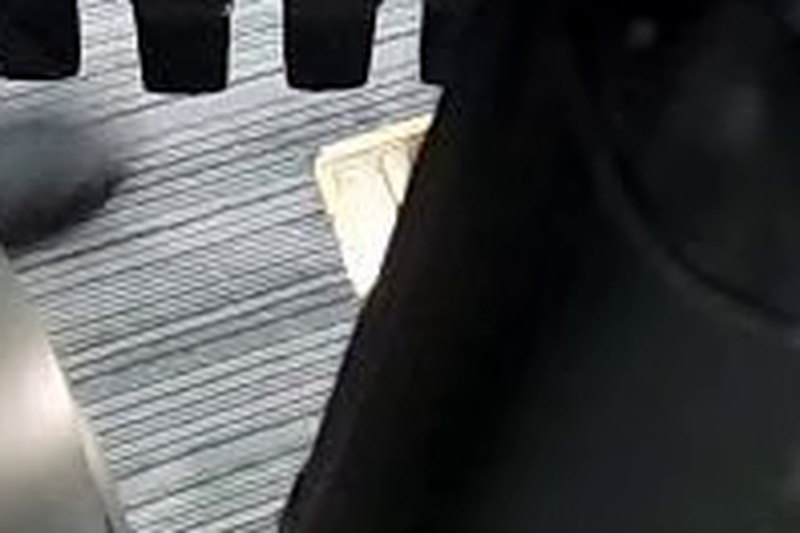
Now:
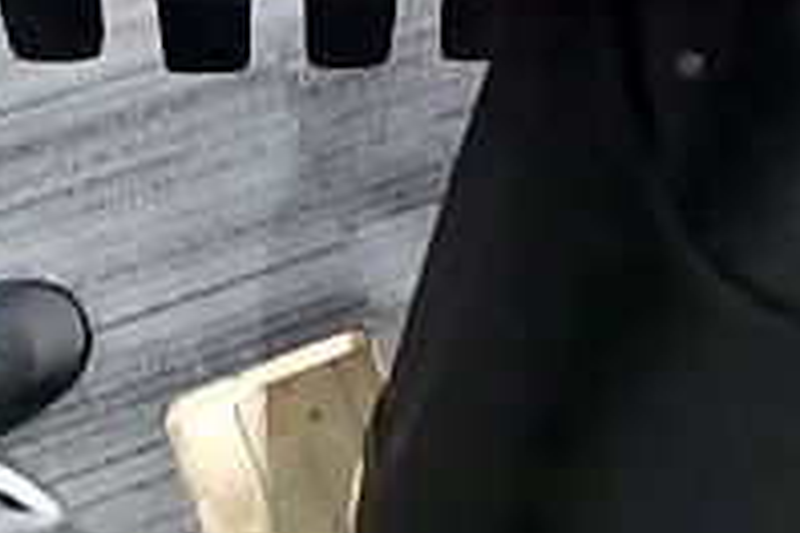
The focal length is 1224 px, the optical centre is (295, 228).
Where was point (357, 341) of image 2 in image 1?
hidden
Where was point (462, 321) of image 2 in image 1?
on the gripper
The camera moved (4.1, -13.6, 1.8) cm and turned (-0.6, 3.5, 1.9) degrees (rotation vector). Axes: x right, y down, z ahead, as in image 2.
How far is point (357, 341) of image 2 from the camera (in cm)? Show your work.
Match in image 1: hidden, so can't triangulate
Depth ≈ 63.8 cm
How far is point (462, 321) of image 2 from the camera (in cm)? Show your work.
Match in image 1: it moves with the camera, so can't triangulate
Depth ≈ 6.5 cm
